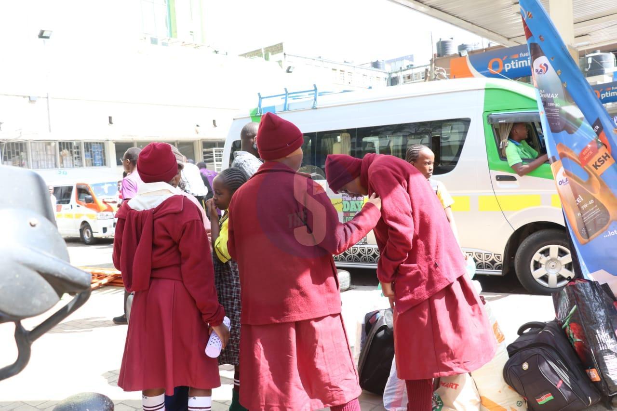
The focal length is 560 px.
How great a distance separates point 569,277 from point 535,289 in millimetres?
409

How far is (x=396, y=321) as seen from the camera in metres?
2.98

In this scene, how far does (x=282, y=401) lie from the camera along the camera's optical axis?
8.32 ft

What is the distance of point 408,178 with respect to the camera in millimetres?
2926

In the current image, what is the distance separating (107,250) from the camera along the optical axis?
564 inches

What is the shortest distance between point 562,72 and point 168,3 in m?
37.6

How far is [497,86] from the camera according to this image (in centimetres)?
669

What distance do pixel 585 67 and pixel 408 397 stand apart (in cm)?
1488

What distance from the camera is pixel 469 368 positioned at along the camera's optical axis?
113 inches

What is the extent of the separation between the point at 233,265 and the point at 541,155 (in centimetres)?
441

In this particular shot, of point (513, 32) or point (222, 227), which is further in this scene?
point (513, 32)

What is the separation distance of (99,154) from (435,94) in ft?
69.7

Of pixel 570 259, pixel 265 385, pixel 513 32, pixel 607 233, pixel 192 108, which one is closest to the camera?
pixel 265 385

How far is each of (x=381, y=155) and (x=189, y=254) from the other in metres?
1.13

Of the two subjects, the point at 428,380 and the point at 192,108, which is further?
the point at 192,108

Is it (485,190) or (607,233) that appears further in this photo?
(485,190)

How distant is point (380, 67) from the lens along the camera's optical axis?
159 feet

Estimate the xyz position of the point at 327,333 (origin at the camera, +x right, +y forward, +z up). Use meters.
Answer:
(0.09, 2.62, -0.59)

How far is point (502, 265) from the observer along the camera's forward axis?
6820 millimetres

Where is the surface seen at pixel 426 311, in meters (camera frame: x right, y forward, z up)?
(0.60, 2.88, -0.54)

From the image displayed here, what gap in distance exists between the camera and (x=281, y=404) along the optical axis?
2.54 m

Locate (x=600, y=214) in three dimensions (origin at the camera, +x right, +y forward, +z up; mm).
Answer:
(1910, 3691, -60)

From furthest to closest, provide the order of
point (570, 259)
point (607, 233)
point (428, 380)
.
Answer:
point (570, 259) → point (607, 233) → point (428, 380)
